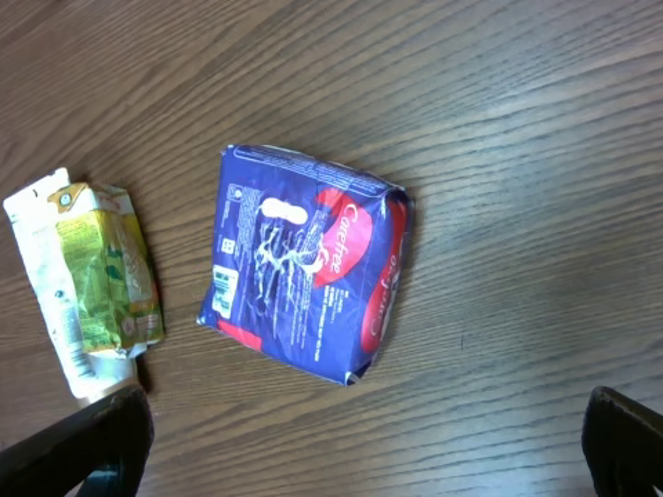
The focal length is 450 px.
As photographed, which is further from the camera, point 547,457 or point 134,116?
point 134,116

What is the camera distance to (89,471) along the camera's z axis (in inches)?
3.11

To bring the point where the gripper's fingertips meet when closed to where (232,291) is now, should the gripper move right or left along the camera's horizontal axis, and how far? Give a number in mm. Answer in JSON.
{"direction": "left", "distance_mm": 70}

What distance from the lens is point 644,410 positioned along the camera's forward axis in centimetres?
7.5

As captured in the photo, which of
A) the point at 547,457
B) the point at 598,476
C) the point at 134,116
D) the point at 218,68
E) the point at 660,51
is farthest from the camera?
the point at 134,116

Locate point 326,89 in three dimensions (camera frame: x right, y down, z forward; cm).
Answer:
(-0.3, -11.2, 31.4)

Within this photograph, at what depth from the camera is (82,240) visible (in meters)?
0.35

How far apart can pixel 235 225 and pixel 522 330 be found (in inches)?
7.70

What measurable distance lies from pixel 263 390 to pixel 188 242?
135 millimetres

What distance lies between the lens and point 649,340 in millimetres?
251

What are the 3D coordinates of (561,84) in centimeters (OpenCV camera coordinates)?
(13.7, -9.7, 25.5)

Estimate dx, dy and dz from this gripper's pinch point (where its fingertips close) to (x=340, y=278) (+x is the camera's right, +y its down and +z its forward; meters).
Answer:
(-0.001, -0.017, 0.165)

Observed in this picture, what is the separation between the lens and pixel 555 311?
271 millimetres

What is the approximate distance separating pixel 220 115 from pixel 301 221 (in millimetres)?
140

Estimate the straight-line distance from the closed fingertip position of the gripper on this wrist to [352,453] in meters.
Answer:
0.27

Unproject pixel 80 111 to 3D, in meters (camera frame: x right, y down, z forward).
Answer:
(-0.220, -0.121, 0.409)

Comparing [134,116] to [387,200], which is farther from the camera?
[134,116]

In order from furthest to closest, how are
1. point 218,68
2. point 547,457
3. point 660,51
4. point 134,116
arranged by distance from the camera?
point 134,116, point 218,68, point 547,457, point 660,51

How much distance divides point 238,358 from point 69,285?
5.68 inches

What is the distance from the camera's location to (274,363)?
35.9 centimetres

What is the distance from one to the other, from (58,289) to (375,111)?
288 millimetres

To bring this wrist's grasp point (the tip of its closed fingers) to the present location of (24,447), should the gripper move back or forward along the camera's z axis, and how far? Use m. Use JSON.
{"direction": "back", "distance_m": 0.024}

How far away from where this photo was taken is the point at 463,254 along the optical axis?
290 mm

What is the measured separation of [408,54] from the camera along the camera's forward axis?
0.948 feet

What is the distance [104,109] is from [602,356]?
1.405 feet

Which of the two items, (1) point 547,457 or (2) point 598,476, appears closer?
(2) point 598,476

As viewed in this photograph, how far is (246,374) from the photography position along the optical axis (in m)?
0.37
